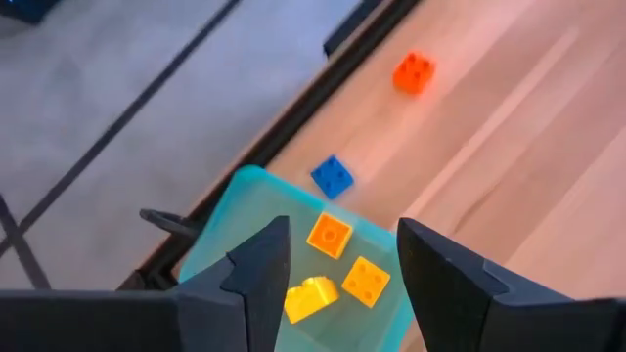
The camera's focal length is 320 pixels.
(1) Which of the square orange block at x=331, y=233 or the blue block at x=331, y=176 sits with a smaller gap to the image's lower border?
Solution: the square orange block
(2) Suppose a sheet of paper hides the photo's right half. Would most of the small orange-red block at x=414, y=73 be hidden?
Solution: yes
